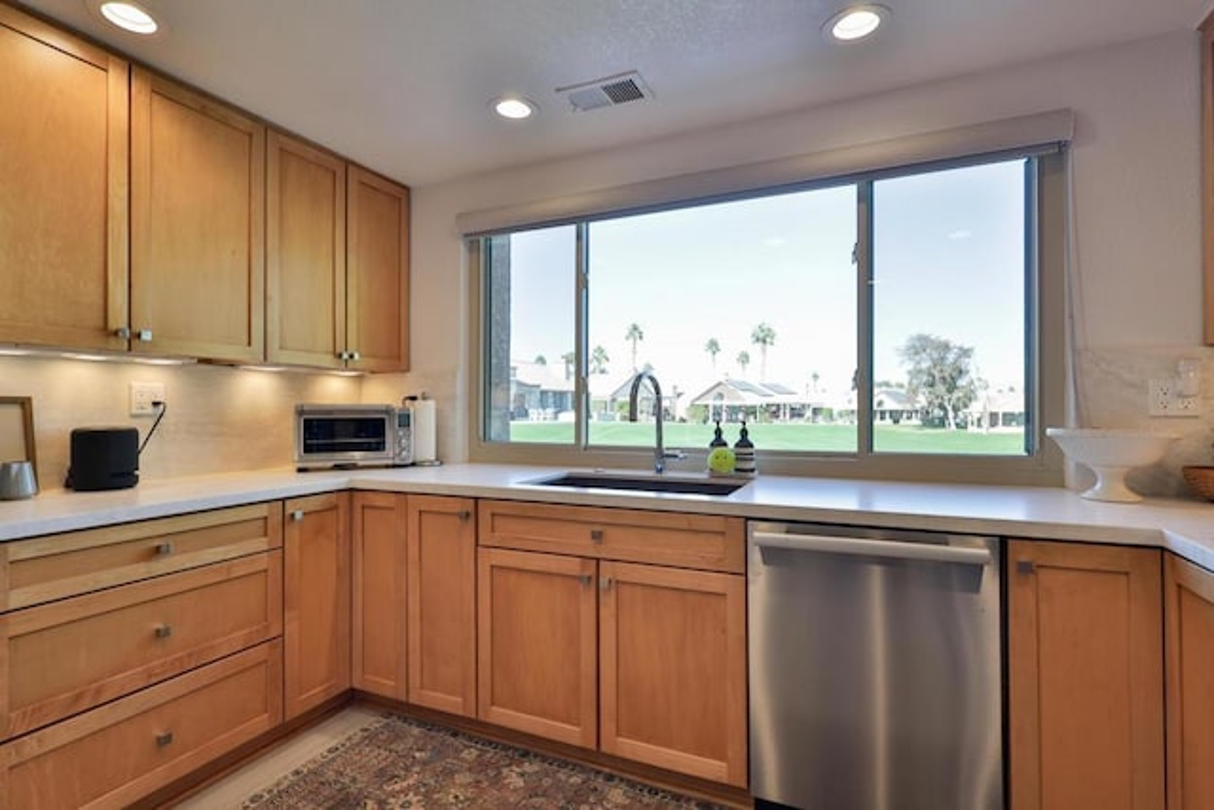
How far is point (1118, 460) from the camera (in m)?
1.608
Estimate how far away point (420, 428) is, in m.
2.742
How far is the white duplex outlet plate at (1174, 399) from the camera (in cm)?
175.7
